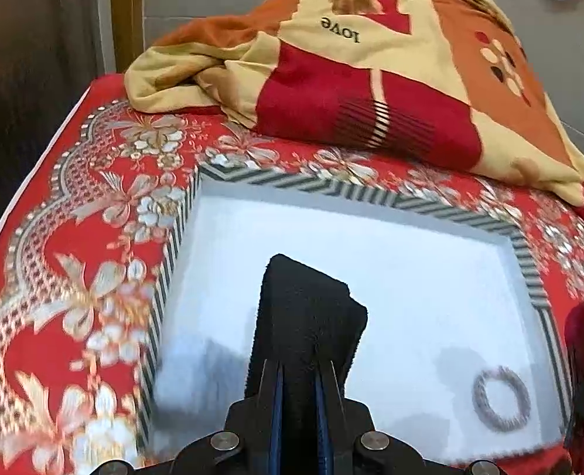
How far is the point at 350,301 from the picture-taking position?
0.15m

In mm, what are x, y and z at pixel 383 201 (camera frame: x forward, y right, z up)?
(320, 83, 34)

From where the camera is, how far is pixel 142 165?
1.088 ft

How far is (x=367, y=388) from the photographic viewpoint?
0.759 ft

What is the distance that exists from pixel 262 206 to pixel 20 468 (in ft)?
0.93

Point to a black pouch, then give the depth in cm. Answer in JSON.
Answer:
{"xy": [309, 317], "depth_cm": 13.1}

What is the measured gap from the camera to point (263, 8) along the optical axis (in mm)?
477

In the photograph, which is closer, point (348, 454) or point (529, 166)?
point (348, 454)

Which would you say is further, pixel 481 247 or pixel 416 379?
pixel 481 247

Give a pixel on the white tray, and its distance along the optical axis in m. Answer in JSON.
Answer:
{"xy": [359, 250], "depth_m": 0.307}

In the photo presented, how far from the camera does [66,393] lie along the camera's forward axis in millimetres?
190

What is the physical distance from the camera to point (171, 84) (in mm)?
391

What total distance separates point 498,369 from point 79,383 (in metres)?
0.33

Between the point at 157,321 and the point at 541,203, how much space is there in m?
0.52

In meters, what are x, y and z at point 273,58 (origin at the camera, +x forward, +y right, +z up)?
(0.388, -0.021, 0.211)

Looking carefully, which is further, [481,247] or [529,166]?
[529,166]

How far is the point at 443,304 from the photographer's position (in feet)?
0.95

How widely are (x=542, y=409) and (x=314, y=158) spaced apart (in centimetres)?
33.6

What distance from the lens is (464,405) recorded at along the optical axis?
233 mm
